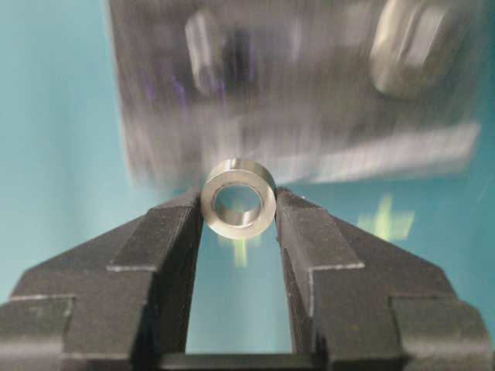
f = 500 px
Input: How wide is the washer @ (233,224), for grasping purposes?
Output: Just about 0.9 in.
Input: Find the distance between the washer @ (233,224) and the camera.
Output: Somewhere near 6.0 in.
